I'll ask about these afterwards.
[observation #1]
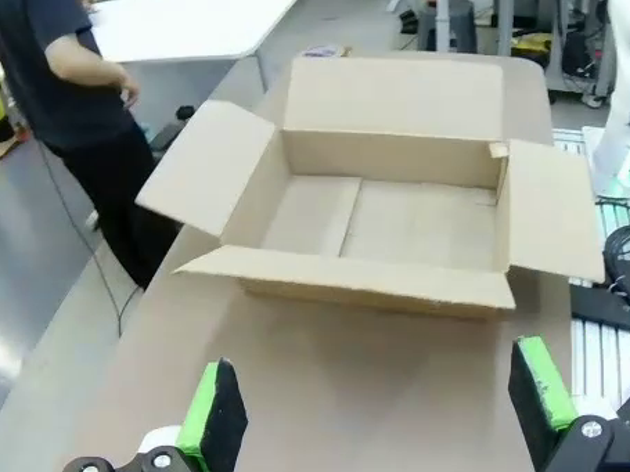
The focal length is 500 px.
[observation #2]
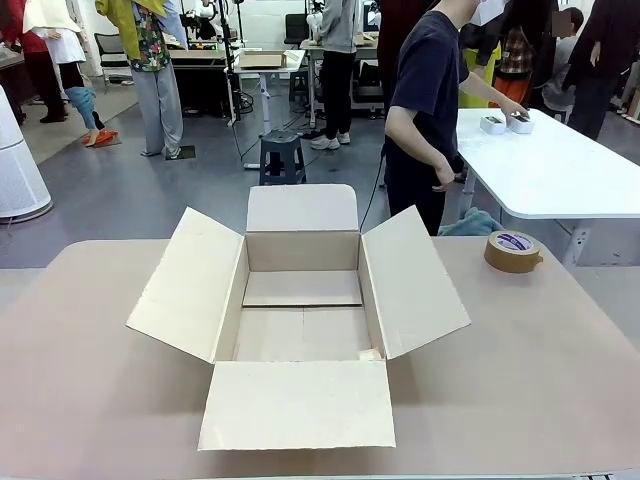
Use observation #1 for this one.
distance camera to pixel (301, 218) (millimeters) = 776
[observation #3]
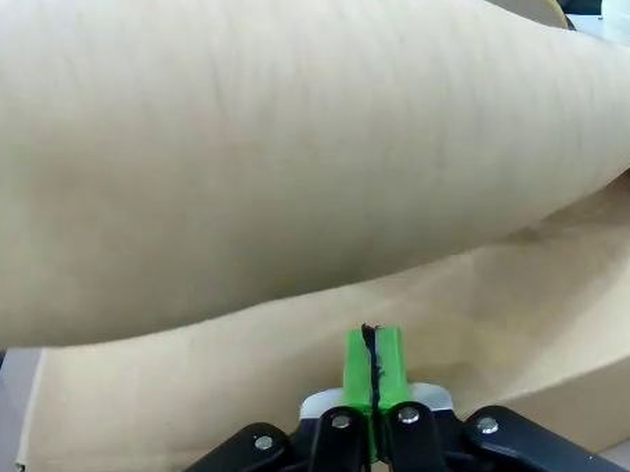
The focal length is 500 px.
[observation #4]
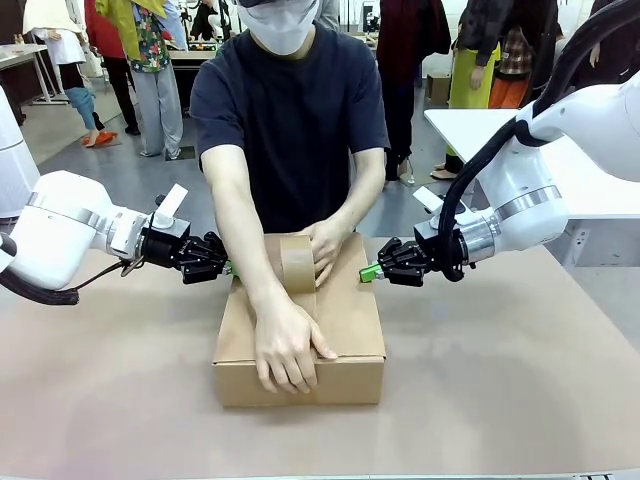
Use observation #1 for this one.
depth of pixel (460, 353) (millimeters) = 585
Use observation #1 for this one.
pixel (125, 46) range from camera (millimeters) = 1424
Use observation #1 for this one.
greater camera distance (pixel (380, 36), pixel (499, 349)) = pixel (380, 36)
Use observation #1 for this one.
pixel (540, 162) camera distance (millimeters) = 640
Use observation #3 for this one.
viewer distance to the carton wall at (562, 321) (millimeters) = 165
